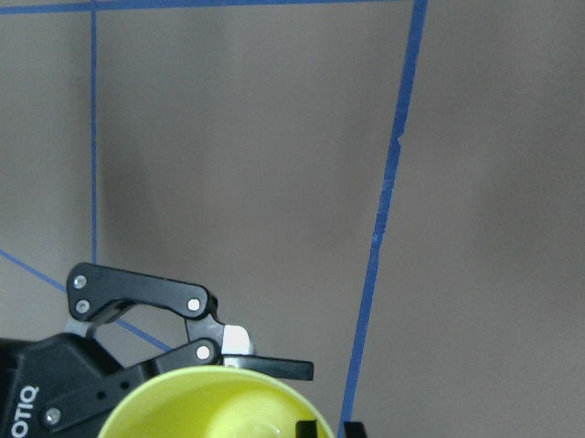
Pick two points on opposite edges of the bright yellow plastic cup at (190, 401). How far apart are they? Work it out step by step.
True size ≈ 6.6 cm
Endpoints: (122, 401), (309, 401)
Apparent size = 309 - 122 = 187 px
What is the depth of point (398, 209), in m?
0.333
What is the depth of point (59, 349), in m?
0.182
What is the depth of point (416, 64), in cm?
30.8
